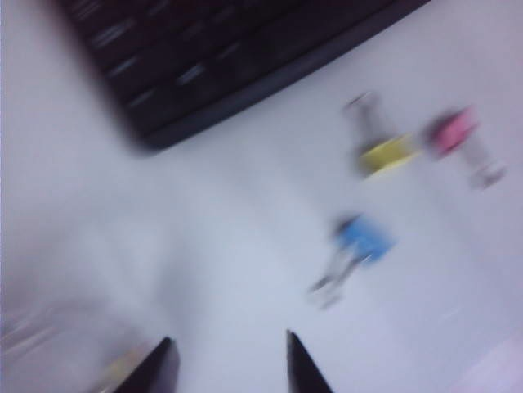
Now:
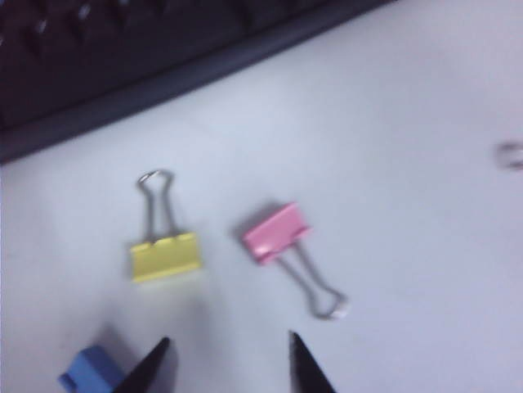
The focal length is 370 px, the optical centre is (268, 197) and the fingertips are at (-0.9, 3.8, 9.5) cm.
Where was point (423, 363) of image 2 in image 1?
out of view
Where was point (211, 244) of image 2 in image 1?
[415, 141]
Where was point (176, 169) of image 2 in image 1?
[380, 91]
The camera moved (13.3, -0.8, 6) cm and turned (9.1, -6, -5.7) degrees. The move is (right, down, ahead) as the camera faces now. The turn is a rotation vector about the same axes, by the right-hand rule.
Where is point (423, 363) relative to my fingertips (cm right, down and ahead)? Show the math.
In image 1: out of view, so can't triangulate
Depth ≈ 13.9 cm
Right of the camera = (x - centre x) × depth / focal length = (423 - 268) × 13.9 / 370 = 5.8 cm
Down from the camera = (y - centre y) × depth / focal length = (363 - 197) × 13.9 / 370 = 6.2 cm
Offset = (right, down, depth) - fingertips = (5.8, 6.2, 13.9) - (-0.9, 3.8, 9.5) = (6.7, 2.4, 4.4) cm
Between the fingers? no
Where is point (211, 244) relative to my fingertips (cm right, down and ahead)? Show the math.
In image 1: (415, 141)
Lens distortion: small
Without the rotation = (415, 141) rotated by (-9.1, 6, 5.7) degrees = (463, 216)
Disparity in x = 463 - 211 = 252 px
Pixels from centre = 463 - 268 = 195 px
Depth = (focal length × move right - pixels from centre × move ahead) / disparity = (370 × 13.3 - 195 × 6) / 252 = (4921 - 1170) / 252 = 3751 / 252 = 14.9 cm
Right of the camera = (x - centre x) × depth / focal length = (211 - 268) × 14.9 / 370 = -2.3 cm
Down from the camera = (y - centre y) × depth / focal length = (244 - 197) × 14.9 / 370 = 1.9 cm
Offset = (right, down, depth) - fingertips = (-2.3, 1.9, 14.9) - (-0.9, 3.8, 9.5) = (-1.4, -1.9, 5.4) cm
Between the fingers? no
